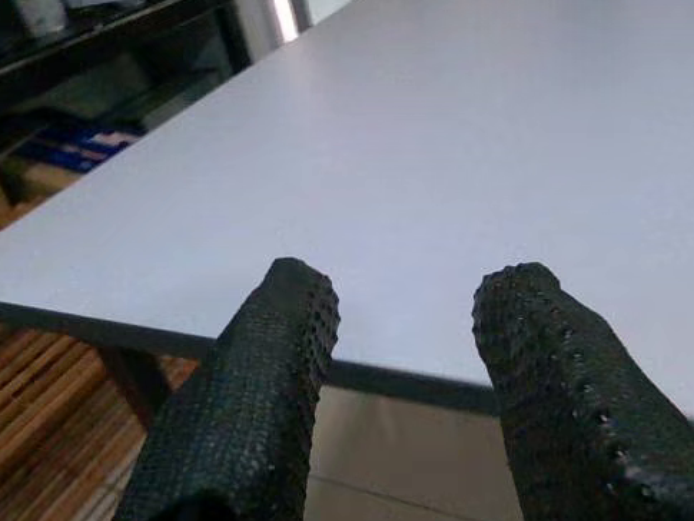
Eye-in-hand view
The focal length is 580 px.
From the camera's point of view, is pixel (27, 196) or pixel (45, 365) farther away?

That's pixel (27, 196).

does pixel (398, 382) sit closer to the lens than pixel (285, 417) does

no

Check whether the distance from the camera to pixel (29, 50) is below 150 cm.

yes

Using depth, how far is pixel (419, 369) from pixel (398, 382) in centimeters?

It comes to 1.0 cm.

